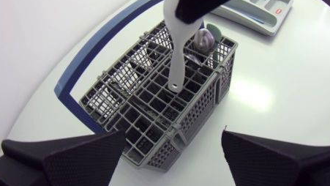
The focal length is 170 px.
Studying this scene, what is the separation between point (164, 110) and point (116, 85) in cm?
8.9

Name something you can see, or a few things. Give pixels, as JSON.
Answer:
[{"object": "white utensil", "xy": [176, 45]}]

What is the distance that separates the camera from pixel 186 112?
0.184m

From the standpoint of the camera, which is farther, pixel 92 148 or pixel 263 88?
pixel 263 88

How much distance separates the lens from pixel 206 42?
0.686ft

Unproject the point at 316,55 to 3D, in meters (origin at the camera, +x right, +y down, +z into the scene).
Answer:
(0.403, -0.101, 0.296)

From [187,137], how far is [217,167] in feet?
0.250

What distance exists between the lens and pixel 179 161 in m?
0.270

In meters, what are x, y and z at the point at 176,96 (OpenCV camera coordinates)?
(0.014, 0.004, 0.198)

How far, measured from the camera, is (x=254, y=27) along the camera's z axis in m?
0.370

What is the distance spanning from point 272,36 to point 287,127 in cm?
25.4

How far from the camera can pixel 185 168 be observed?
0.855 feet

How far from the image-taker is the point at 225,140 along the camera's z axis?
96 millimetres

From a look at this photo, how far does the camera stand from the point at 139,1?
0.499 ft

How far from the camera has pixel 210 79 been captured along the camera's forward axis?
0.200 metres

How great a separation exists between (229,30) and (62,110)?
0.518 meters

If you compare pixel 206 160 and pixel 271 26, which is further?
pixel 271 26

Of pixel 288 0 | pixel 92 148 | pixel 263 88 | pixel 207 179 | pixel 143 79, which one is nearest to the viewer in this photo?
pixel 92 148
